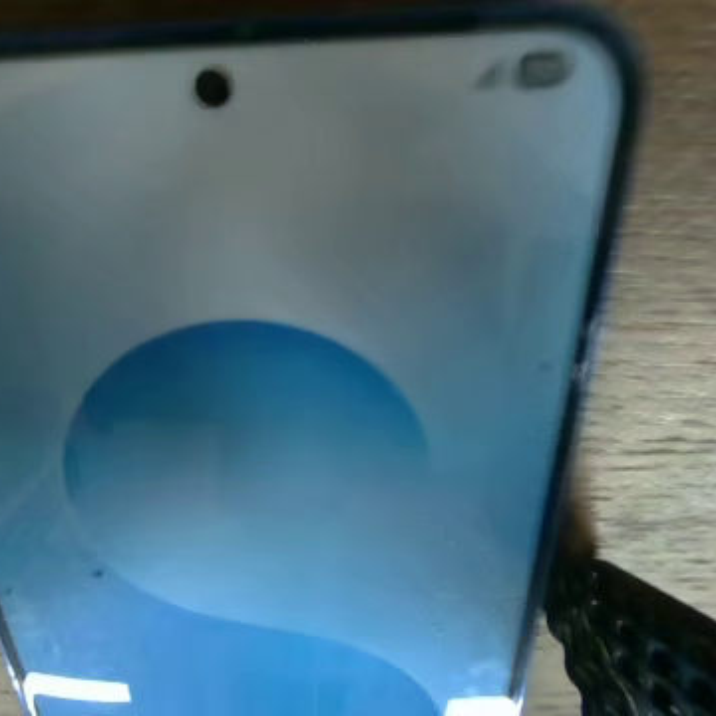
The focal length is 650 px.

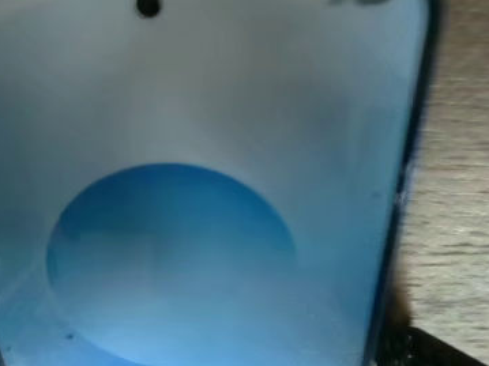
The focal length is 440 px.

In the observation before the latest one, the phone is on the left.
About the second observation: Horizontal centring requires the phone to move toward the right.
